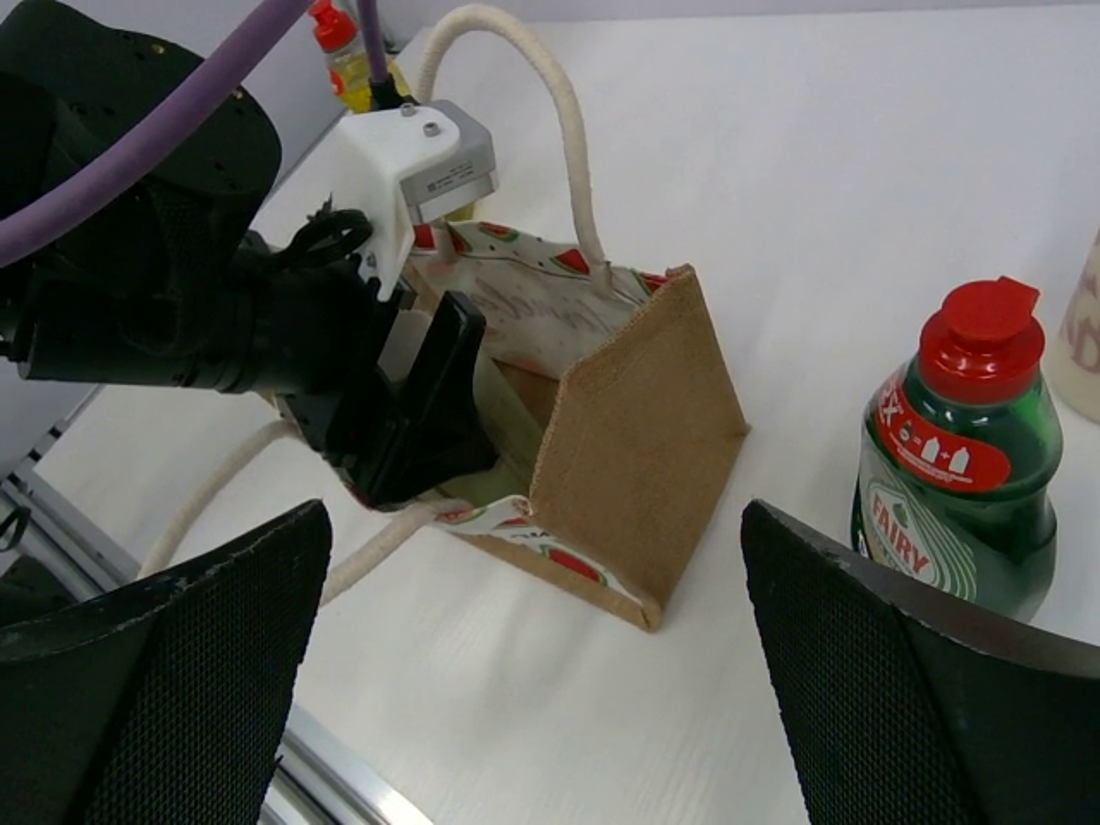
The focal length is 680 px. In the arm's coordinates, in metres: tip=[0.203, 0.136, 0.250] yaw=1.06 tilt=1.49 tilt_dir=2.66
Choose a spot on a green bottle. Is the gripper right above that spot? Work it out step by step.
Green bottle: at (959, 456)
Spot straight below the gripper: (705, 720)
Offset right in the image ~ 0.107 m
Offset up in the image ~ 0.037 m
Image right, in the arm's axes = (cos(yaw), sin(yaw)) = (cos(1.06), sin(1.06)) = (0.489, 0.872)
Image up, in the arm's axes = (-sin(yaw), cos(yaw)) = (-0.872, 0.489)
Move = offset right * image right + offset up * image up = 0.107 * (0.489, 0.872) + 0.037 * (-0.872, 0.489) = (0.020, 0.111) m
Goal = tip + move = (0.203, 0.136) + (0.020, 0.111) = (0.223, 0.247) m
Length of the move = sqrt(0.020**2 + 0.111**2) = 0.113 m
Lined up (within 0.02 m)? 0.113 >= 0.02, so no
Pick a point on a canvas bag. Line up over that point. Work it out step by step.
Canvas bag: at (609, 353)
Spot straight below the gripper: (705, 720)
Offset right in the image ~ -0.001 m
Offset up in the image ~ 0.116 m
Image right, in the arm's axes = (cos(yaw), sin(yaw)) = (cos(1.06), sin(1.06)) = (0.489, 0.872)
Image up, in the arm's axes = (-sin(yaw), cos(yaw)) = (-0.872, 0.489)
Move = offset right * image right + offset up * image up = -0.001 * (0.489, 0.872) + 0.116 * (-0.872, 0.489) = (-0.102, 0.056) m
Goal = tip + move = (0.203, 0.136) + (-0.102, 0.056) = (0.101, 0.192) m
Length of the move = sqrt((-0.102)**2 + 0.056**2) = 0.116 m
Lined up already (within 0.02 m)? 0.116 >= 0.02, so no
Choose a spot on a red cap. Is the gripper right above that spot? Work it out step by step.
Red cap: at (983, 342)
Spot straight below the gripper: (705, 720)
Offset right in the image ~ 0.112 m
Offset up in the image ~ 0.049 m
Image right, in the arm's axes = (cos(yaw), sin(yaw)) = (cos(1.06), sin(1.06)) = (0.489, 0.872)
Image up, in the arm's axes = (-sin(yaw), cos(yaw)) = (-0.872, 0.489)
Move = offset right * image right + offset up * image up = 0.112 * (0.489, 0.872) + 0.049 * (-0.872, 0.489) = (0.012, 0.122) m
Goal = tip + move = (0.203, 0.136) + (0.012, 0.122) = (0.215, 0.258) m
Length of the move = sqrt(0.012**2 + 0.122**2) = 0.123 m
Lined up (within 0.02 m)? 0.123 >= 0.02, so no
